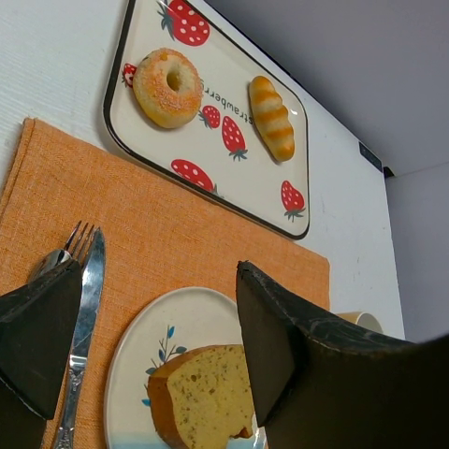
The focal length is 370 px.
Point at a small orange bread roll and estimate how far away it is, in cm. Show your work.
Position in the image: (269, 112)
Edge pixels: (252, 80), (291, 157)
Size in pixels = √((291 − 252)² + (157 − 80)²) = 86 px
Physical size ≈ 12.7 cm
Depth = focal length × physical size / size in pixels = 370 × 12.7 / 86 = 54.6 cm
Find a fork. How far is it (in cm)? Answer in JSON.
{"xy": [68, 252], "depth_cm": 30.9}
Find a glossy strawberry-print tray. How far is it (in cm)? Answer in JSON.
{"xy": [216, 154], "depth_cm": 47.3}
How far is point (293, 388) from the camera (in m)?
0.079
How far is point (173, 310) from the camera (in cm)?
36.0
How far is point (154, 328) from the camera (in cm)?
34.1
